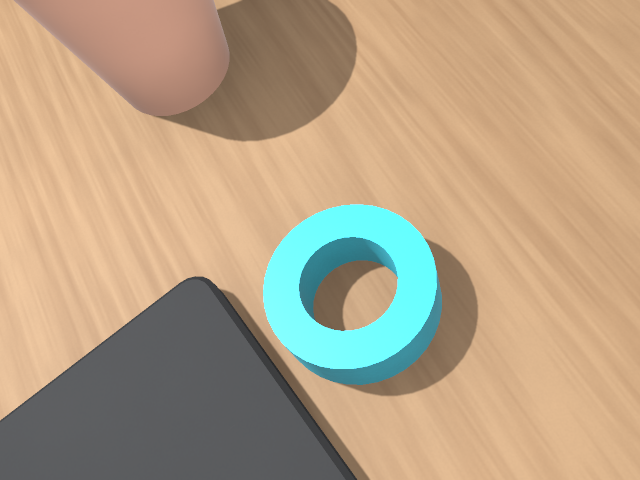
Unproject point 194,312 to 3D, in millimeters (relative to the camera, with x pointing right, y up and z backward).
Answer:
(-43, -25, -241)

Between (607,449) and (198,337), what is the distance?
0.131m

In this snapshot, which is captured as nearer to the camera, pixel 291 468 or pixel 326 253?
pixel 291 468

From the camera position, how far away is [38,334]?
0.266 meters

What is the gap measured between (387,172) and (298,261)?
54mm

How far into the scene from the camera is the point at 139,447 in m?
0.224

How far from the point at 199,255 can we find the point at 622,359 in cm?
14.9

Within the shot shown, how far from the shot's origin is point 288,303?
22.6 centimetres

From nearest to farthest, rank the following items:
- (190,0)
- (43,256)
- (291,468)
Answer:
(291,468) < (190,0) < (43,256)

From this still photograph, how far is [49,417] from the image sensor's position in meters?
0.236

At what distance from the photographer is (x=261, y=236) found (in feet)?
0.857

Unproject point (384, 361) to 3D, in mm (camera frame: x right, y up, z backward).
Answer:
(19, -36, -212)

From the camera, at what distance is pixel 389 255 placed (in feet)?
0.741

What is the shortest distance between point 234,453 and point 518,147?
0.468 ft

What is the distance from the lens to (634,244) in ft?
0.745

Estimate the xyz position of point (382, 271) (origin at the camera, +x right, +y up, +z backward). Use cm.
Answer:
(2.2, -1.1, -24.4)

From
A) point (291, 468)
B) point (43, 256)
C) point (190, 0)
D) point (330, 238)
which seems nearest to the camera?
point (291, 468)

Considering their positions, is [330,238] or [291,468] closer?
[291,468]

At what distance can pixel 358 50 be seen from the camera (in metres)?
0.288

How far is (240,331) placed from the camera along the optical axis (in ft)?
0.766

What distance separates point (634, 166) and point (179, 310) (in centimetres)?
16.2

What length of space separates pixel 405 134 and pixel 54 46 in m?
0.178

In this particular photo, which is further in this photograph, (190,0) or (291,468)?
(190,0)
